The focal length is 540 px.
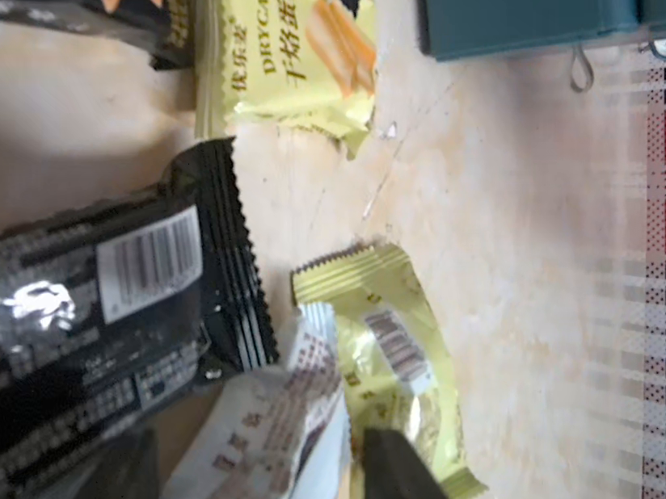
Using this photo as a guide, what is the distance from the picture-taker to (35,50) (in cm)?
9.6

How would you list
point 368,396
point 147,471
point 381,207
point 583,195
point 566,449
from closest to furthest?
point 147,471
point 368,396
point 381,207
point 566,449
point 583,195

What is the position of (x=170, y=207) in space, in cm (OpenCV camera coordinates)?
(-3.4, -0.8, 11.2)

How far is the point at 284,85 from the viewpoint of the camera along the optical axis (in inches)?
5.30

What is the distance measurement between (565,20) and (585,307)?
0.326m

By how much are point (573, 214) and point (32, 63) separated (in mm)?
423

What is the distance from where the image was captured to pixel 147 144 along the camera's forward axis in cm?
12.1

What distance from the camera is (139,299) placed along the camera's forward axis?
10.6cm

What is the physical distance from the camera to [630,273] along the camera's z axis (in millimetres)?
631

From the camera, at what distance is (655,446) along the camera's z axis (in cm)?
76.0

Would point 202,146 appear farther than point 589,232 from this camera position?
No

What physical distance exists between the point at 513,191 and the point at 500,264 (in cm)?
4.3

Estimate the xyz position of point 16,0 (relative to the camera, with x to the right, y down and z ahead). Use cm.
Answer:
(-5.0, -3.7, 7.6)

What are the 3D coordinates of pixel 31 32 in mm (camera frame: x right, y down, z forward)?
(-59, -40, 96)

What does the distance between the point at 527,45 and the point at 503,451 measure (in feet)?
0.694

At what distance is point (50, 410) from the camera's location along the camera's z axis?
0.094 metres

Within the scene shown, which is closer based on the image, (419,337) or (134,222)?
(134,222)

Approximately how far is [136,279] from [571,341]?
40.1 cm

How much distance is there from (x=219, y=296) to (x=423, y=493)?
0.194 feet

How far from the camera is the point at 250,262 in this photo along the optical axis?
0.129 m

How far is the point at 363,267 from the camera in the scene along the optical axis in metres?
0.190

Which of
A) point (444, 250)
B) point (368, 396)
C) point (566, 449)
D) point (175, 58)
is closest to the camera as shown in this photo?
point (175, 58)

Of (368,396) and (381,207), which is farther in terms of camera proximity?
(381,207)
